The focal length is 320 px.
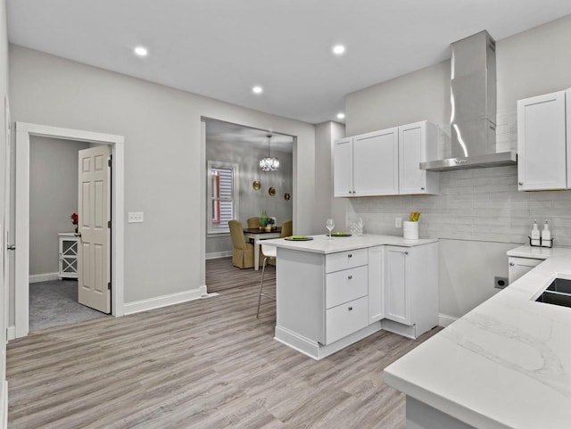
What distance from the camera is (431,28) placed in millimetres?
2861

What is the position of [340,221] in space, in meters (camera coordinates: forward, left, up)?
(5.46, -0.94, -0.12)

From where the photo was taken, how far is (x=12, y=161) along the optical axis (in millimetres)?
3045

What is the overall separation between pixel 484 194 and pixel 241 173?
6.03 meters

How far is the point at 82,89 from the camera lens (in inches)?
137

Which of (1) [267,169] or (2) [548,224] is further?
(1) [267,169]

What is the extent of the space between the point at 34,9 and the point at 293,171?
4039 millimetres

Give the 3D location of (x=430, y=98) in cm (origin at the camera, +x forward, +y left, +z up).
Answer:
(352, -161, 128)

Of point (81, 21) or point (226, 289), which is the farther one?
point (226, 289)

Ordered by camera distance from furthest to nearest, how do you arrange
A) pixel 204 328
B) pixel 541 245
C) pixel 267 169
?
pixel 267 169
pixel 204 328
pixel 541 245

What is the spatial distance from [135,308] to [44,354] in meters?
1.11

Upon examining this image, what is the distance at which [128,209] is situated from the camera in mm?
3785

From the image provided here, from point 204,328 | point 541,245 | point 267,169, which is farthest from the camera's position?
point 267,169

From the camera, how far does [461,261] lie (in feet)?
10.7

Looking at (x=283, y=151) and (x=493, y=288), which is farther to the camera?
(x=283, y=151)

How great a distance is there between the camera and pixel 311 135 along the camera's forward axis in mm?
6008

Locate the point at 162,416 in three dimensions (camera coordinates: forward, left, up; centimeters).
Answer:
(193, 74, -123)

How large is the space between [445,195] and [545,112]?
3.79 ft

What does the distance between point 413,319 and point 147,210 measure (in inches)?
128

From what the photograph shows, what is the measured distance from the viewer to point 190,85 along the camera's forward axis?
160 inches

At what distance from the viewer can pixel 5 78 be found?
241 cm

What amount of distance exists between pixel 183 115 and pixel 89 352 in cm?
296

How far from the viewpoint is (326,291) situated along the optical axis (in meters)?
2.60
